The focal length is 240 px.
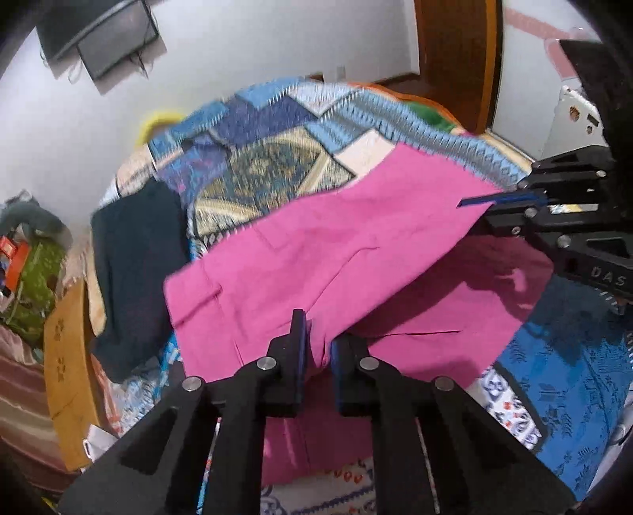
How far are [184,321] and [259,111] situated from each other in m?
0.541

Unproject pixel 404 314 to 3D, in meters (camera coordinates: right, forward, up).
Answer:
(0.055, 0.144, -0.037)

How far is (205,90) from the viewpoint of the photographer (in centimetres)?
103.7

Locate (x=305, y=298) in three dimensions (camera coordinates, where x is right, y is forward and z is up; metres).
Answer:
(-0.008, 0.144, -0.026)

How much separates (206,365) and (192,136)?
600mm

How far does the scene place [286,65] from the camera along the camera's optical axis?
1.195 metres

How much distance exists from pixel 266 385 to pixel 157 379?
1.159ft

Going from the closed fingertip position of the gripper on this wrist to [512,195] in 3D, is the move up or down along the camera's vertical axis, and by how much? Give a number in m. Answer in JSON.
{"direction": "up", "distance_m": 0.068}

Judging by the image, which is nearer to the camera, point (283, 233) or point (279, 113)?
point (283, 233)

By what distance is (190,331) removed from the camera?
0.143 metres

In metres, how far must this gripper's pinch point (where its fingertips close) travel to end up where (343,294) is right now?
0.024

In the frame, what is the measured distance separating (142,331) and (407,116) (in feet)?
1.786

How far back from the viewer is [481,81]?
3.859 feet

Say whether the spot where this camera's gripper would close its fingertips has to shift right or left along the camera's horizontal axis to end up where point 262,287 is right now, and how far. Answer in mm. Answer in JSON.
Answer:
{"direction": "left", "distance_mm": 36}

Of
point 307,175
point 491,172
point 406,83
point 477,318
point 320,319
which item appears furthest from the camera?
point 406,83

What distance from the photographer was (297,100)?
490mm

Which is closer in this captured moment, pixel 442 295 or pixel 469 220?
pixel 469 220

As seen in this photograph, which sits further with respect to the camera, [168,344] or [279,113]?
[279,113]

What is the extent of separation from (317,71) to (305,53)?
17.9 cm

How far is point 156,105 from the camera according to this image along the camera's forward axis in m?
0.919

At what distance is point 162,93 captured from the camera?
2.926 feet

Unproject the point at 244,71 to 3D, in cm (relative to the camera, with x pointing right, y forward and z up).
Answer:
(-43.2, 108.5, 108.9)

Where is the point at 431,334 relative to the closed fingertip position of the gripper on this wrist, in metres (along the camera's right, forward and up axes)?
(0.070, 0.003, -0.014)

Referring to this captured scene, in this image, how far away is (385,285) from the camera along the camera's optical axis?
11.2cm

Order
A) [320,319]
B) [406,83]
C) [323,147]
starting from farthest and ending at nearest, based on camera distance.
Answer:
[406,83], [323,147], [320,319]

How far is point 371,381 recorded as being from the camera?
0.224 ft

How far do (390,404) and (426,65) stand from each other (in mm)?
2468
